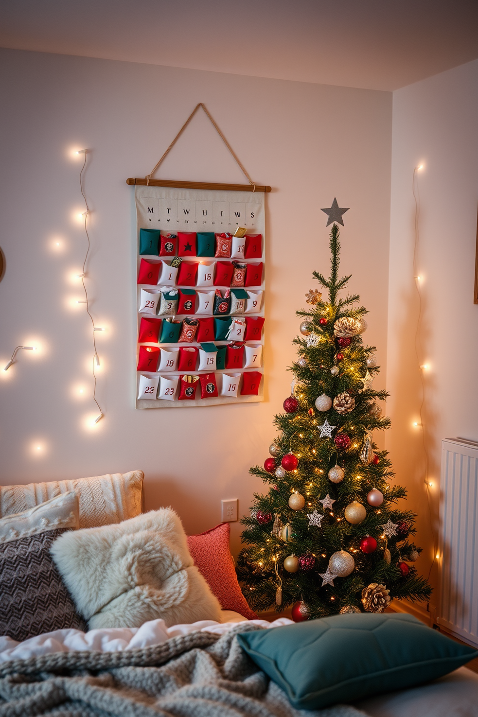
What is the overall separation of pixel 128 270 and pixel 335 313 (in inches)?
34.6

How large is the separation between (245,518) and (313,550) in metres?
0.38

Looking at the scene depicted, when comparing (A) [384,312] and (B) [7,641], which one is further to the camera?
(A) [384,312]

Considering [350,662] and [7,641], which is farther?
[7,641]

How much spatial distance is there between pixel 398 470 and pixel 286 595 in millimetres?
922

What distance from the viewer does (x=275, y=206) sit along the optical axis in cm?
246

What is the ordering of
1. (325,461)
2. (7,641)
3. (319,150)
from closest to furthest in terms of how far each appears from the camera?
1. (7,641)
2. (325,461)
3. (319,150)

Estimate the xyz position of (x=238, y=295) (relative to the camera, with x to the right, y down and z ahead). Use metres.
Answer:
(0.00, -0.28, 2.37)

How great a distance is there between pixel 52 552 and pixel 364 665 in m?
0.98

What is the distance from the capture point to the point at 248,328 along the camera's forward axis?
2.42 metres

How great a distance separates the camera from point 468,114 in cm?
223

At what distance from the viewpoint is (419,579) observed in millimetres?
2183

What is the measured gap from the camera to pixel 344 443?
2.02 m

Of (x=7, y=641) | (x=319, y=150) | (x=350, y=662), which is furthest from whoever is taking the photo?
(x=319, y=150)

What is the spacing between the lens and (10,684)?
1.16 m

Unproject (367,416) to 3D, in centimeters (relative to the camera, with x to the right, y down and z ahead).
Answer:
(50, 23, 211)

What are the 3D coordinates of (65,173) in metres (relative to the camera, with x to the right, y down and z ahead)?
(-0.69, -0.74, 2.14)

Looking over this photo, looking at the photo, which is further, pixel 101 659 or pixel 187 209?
pixel 187 209

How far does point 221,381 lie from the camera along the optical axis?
2.43 meters

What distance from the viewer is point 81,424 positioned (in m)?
2.23

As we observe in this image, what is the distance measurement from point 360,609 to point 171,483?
3.03 ft

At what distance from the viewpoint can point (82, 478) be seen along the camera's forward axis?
221cm

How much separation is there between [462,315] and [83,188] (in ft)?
5.45
